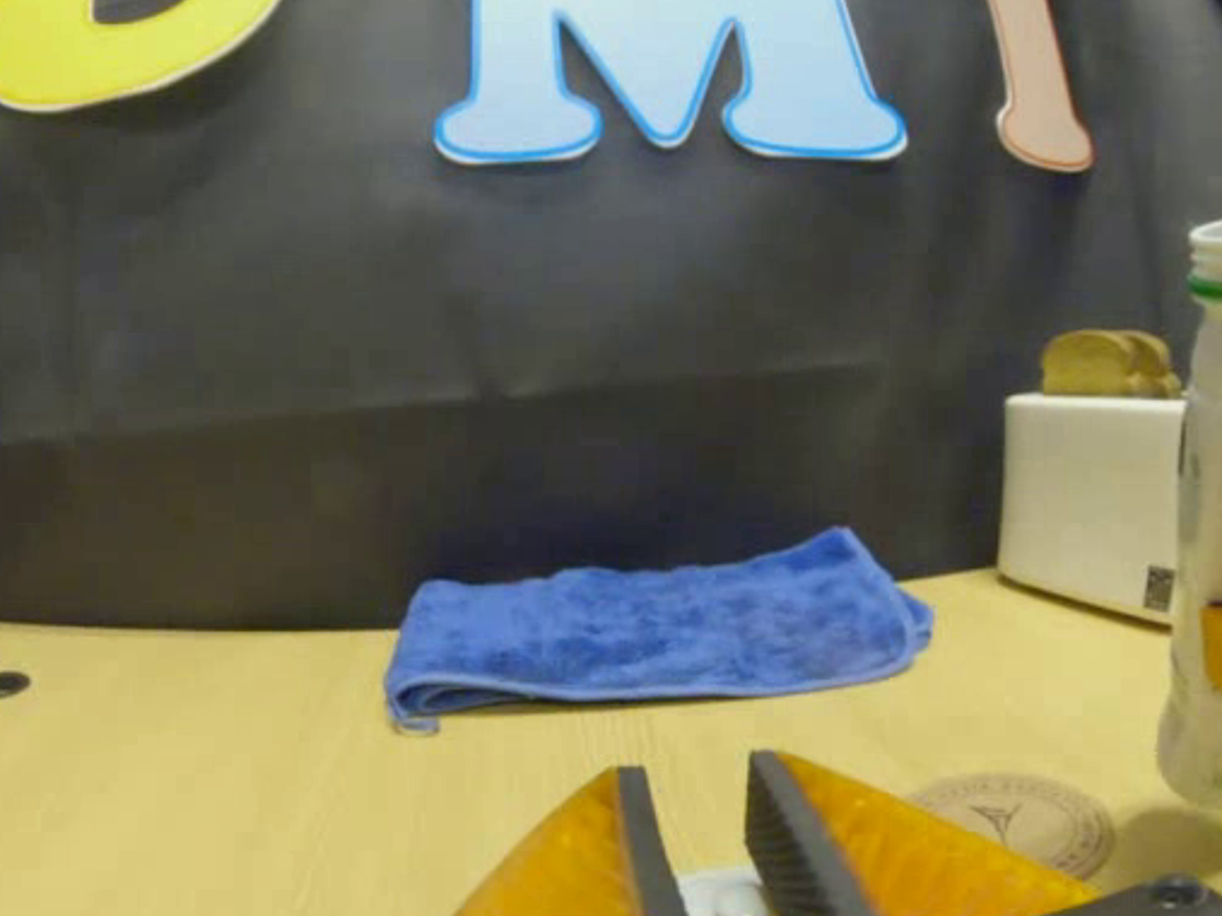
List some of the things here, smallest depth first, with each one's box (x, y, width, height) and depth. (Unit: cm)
1. round wooden coaster: [911, 774, 205, 106]; 22.3 cm
2. blue towel: [386, 528, 547, 205]; 46.5 cm

